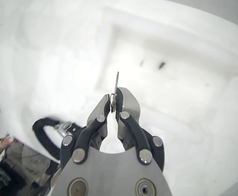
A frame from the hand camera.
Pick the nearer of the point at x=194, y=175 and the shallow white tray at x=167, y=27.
the shallow white tray at x=167, y=27
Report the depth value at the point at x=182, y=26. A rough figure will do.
14 cm
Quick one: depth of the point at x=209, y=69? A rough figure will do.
14 cm
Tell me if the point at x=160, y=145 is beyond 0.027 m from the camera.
yes
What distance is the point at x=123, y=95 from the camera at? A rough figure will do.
10 cm
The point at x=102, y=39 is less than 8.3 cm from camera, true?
no
